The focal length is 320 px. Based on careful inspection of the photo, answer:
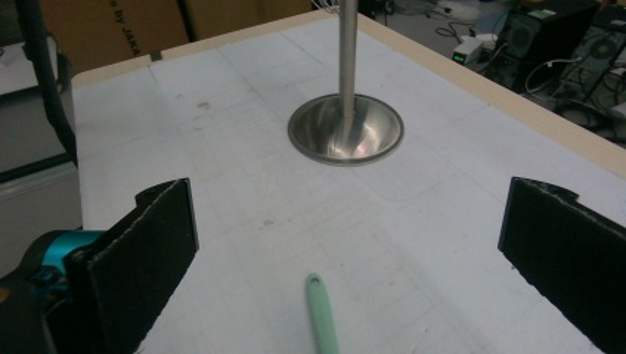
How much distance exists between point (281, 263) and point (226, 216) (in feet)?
0.261

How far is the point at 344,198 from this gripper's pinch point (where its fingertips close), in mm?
222

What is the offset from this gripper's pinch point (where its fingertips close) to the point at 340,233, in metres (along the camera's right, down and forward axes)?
(0.017, 0.048, 0.190)

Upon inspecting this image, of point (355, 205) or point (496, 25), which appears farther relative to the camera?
point (496, 25)

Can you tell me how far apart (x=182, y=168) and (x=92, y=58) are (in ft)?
5.601

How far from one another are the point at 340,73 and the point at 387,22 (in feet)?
7.151

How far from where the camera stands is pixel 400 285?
265 mm

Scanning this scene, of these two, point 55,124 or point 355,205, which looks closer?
point 355,205

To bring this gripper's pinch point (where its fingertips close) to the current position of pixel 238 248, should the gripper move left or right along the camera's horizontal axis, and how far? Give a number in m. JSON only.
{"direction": "left", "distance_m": 0.078}

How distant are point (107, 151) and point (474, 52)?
1690 mm

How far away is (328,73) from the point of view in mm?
512

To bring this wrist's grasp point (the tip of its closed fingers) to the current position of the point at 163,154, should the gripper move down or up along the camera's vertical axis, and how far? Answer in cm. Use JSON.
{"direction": "up", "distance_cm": 3.4}

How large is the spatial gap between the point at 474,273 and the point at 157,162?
355mm

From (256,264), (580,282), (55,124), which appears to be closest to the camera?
(580,282)

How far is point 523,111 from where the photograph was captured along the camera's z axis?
43.6 centimetres

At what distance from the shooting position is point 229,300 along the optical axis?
263 mm

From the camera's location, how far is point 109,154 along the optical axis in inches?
15.60

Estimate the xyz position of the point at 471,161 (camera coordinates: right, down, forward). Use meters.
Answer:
(0.179, -0.017, 0.362)

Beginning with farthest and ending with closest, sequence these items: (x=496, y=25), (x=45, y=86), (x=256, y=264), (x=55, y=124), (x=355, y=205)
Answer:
1. (x=496, y=25)
2. (x=55, y=124)
3. (x=45, y=86)
4. (x=355, y=205)
5. (x=256, y=264)

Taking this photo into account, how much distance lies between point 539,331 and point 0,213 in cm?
155.4

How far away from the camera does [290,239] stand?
300mm

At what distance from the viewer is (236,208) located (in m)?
0.329

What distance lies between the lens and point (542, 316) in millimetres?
243

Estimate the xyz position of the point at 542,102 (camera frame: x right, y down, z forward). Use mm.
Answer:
(1053, -339, 1463)

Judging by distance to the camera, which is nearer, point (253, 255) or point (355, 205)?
point (253, 255)

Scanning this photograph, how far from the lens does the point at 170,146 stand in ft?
1.318

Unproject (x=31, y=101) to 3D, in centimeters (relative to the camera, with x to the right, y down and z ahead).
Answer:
(-145.6, -39.0, 164.8)
